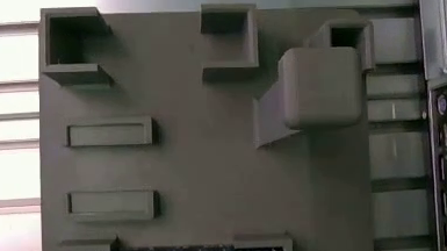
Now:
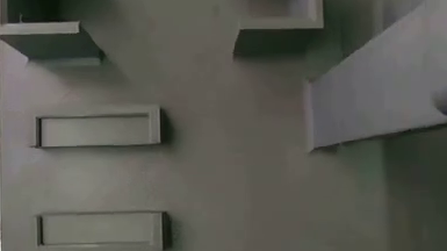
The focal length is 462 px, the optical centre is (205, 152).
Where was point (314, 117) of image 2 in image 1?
[259, 125]
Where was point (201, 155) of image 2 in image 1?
[181, 151]
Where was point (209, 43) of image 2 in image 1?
[186, 73]
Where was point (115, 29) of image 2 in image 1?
[120, 63]
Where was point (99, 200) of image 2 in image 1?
[109, 183]
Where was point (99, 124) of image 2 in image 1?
[109, 130]
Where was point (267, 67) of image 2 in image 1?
[227, 89]
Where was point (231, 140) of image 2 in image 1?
[202, 140]
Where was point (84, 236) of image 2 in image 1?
[99, 207]
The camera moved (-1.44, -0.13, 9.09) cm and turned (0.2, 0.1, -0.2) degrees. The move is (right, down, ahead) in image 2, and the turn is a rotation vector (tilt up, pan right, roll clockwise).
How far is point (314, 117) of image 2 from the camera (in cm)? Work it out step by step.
Same point in image 1: (259, 125)
Lens distortion: small
With the camera's turn undone = (259, 125) rotated by (-0.2, -0.1, 0.2) degrees = (258, 127)
Disparity in x = 258 - 314 = -56 px
Pixels from centre = 258 - 205 = 53 px
Depth = (focal length · move right - pixels from centre · move ahead) / disparity = (462 · (-1.44) - 53 · 9.09) / (-56) = (-665.28 - 481.77) / (-56) = -1147.05 / (-56) = 20.5 cm
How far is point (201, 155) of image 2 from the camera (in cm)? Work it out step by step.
Same point in image 1: (181, 151)
Lens distortion: small
With the camera's turn undone = (181, 151) rotated by (-0.2, -0.1, 0.2) degrees = (180, 153)
Disparity in x = 180 - 201 = -21 px
Pixels from centre = 180 - 205 = -25 px
Depth = (focal length · move right - pixels from centre · move ahead) / disparity = (462 · (-1.44) - (-25) · 9.09) / (-21) = (-665.28 - (-227.25)) / (-21) = -438.03 / (-21) = 20.9 cm
